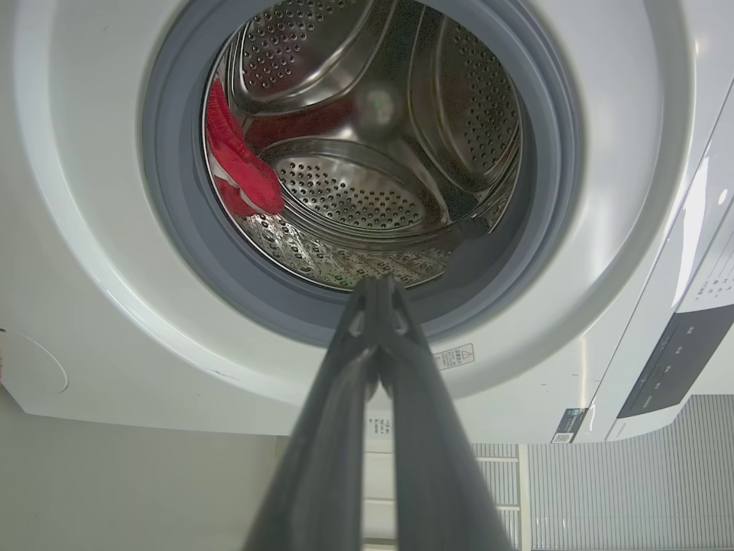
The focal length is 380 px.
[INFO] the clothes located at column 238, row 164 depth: 16.3 inches.
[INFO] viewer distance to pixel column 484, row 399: 15.9 inches.
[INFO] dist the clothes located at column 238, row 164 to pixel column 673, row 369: 20.0 inches.
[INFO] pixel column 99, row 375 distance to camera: 17.2 inches.
